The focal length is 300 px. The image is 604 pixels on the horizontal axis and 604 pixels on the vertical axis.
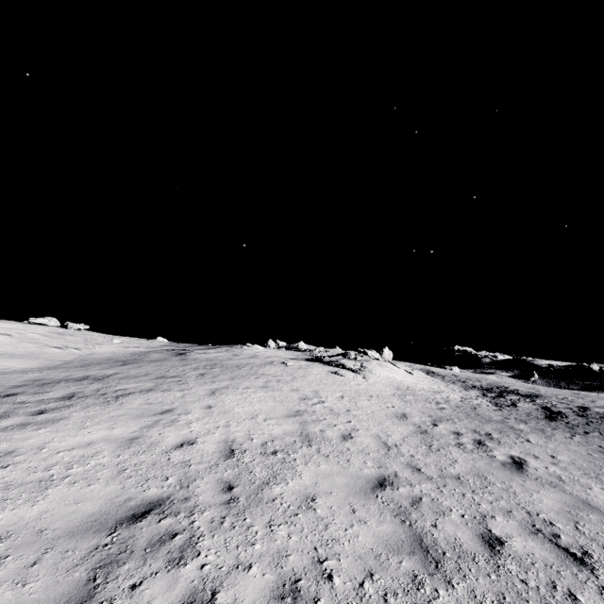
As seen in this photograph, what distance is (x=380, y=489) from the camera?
5.67 meters

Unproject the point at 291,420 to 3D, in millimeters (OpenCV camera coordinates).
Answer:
(-323, 3527, 8992)

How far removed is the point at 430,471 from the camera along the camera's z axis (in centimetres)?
666

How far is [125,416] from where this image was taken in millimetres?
7793

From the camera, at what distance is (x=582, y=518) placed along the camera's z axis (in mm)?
5230

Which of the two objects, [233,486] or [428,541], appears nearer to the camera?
[428,541]

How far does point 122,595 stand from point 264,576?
1.46 metres

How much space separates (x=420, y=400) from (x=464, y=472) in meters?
7.38

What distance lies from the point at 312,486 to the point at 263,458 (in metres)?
1.42

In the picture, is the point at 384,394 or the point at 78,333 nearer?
the point at 384,394

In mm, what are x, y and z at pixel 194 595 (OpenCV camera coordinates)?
(-1106, 3036, 3119)

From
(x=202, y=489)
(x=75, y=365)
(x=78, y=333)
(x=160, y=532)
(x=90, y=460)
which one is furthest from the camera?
(x=78, y=333)

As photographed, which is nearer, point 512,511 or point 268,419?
point 512,511

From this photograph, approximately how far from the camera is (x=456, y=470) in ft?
22.4

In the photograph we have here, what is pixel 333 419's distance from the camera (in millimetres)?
9562

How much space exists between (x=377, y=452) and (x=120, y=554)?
5666 millimetres

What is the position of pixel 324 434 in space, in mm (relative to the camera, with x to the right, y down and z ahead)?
(605, 3619, 8242)

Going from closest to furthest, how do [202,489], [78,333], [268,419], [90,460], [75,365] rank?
[202,489] → [90,460] → [268,419] → [75,365] → [78,333]

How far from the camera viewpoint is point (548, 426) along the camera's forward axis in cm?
1198

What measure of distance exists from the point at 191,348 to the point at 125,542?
1892 centimetres

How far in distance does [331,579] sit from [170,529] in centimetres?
220

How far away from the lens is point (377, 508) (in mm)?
5027

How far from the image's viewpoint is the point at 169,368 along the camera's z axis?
1370cm
